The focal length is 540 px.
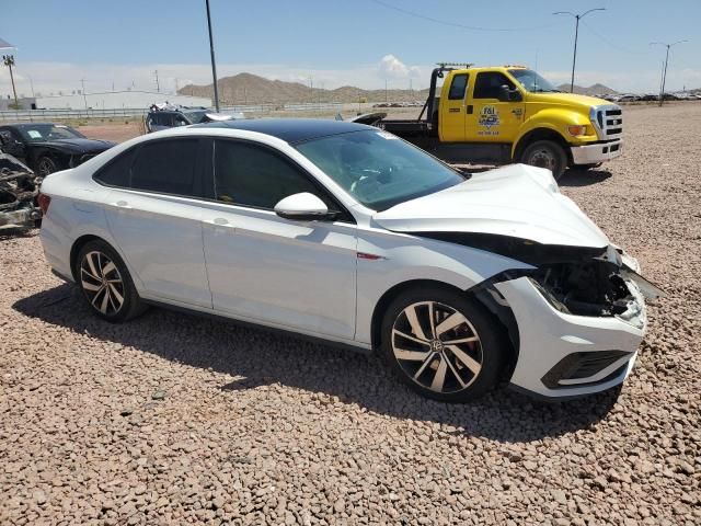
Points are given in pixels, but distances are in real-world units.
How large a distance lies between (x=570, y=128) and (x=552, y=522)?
8.88 metres

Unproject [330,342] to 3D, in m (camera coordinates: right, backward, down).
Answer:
(-0.13, -3.49, 0.51)

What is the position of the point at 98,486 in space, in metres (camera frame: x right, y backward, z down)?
(-1.26, -2.73, 1.12)

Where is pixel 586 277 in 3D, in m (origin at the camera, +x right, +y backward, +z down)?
(1.32, -3.04, 0.08)

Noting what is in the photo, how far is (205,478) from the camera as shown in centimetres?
273

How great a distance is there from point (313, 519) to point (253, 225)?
1854mm

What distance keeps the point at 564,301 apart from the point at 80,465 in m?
2.72

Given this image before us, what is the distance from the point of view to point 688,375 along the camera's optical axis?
337 centimetres

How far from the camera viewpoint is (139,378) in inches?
146

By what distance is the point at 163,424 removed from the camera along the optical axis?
126 inches

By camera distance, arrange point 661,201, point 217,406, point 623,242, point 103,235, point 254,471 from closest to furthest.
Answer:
point 254,471 < point 217,406 < point 103,235 < point 623,242 < point 661,201

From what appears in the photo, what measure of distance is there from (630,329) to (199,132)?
3.13 metres

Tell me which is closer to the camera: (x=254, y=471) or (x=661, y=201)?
(x=254, y=471)

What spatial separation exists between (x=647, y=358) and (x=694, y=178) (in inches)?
316

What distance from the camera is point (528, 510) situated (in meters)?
2.44

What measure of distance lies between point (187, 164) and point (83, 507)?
2.35 metres

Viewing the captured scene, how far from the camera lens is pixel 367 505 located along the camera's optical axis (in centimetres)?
251

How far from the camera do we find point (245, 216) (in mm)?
3619

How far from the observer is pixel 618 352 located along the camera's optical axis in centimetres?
288

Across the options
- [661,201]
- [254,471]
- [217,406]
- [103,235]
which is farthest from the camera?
[661,201]

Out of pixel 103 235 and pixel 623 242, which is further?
pixel 623 242

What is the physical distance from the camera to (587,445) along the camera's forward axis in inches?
111

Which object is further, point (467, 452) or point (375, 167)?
point (375, 167)
